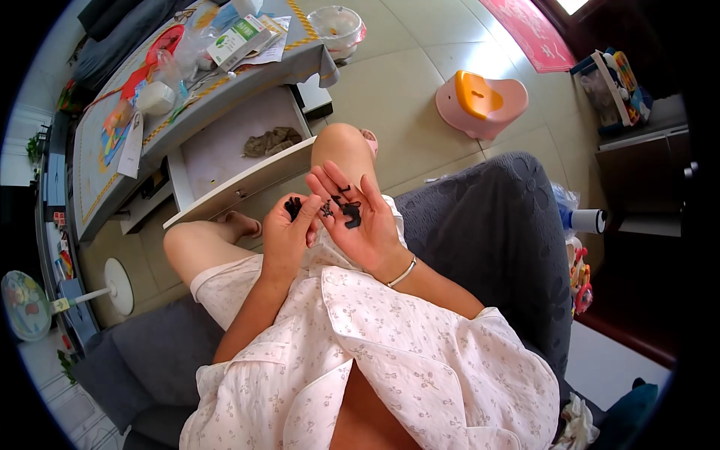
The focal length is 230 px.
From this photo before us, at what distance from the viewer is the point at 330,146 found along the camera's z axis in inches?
16.31

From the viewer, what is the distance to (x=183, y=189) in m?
0.66

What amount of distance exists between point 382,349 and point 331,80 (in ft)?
2.28

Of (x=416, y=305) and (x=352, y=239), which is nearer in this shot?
(x=416, y=305)

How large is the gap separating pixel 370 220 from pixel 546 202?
1.218 ft

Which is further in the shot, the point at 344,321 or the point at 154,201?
the point at 154,201

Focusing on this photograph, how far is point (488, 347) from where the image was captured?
181 mm

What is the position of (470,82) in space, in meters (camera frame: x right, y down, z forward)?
(0.499, -0.573, 0.733)

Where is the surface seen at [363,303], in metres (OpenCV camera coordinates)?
(0.015, 0.094, 0.253)

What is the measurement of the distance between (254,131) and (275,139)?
0.425ft

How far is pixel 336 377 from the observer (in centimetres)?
14.2

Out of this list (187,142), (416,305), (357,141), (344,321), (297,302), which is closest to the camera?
(344,321)

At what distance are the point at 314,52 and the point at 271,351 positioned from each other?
2.006 ft

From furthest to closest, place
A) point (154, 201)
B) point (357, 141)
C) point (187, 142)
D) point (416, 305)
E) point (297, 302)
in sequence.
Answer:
point (154, 201) → point (187, 142) → point (357, 141) → point (297, 302) → point (416, 305)

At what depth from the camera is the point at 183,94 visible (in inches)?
17.31

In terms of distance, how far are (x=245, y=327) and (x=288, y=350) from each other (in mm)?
107

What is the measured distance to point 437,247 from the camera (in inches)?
19.79

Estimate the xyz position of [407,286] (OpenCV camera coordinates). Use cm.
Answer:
(8.2, 9.2, 31.2)

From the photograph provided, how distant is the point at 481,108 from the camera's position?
75.3 cm

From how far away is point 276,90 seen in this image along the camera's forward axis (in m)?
0.64

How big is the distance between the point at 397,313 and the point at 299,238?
0.480 ft

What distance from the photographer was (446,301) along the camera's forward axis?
30.8cm

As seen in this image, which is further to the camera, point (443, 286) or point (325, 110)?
point (325, 110)
